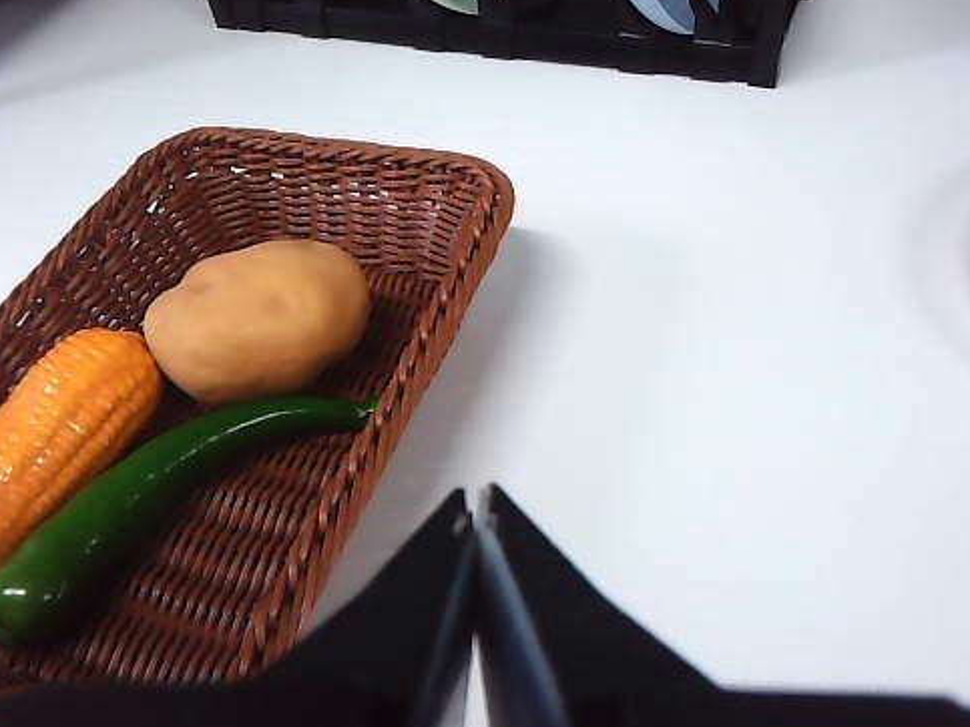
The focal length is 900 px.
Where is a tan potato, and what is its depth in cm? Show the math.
Location: (256, 316)
Opposite edges: (151, 352), (368, 291)
Size in the image = sqrt((368 - 151)**2 + (352 - 291)**2) = 225 px
True size ~ 9.0 cm
Distance from the camera = focal length * true size / size in the image = 900 * 9.0 / 225 = 36.0 cm
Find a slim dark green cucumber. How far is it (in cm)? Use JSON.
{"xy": [151, 505], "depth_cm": 33.7}
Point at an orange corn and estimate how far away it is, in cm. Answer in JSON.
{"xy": [27, 470], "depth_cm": 33.3}
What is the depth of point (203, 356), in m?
0.354
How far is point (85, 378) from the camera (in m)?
0.355
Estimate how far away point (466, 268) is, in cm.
36.9
